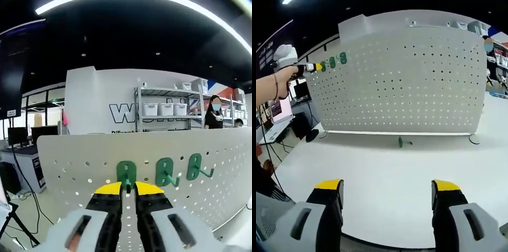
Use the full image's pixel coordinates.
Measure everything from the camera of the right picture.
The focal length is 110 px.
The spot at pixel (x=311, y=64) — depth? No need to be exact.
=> 0.26 m
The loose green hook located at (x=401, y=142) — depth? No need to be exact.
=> 0.36 m
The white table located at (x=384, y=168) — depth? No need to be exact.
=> 0.30 m
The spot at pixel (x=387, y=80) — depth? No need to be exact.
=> 0.33 m
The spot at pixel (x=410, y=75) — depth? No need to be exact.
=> 0.30 m
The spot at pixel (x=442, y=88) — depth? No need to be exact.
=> 0.29 m
